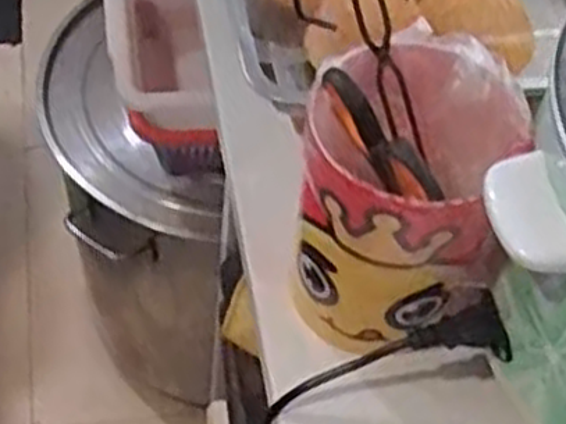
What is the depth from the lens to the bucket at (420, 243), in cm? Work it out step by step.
Edges: (403, 30), (403, 337)
True span parallel to the image plane ≈ 18.1 cm
Span in the image = 337 − 30 = 307 px
Focal length ≈ 980 px
Distance = focal length × true span / span in the image = 980 × 18.1 / 307 = 57.8 cm
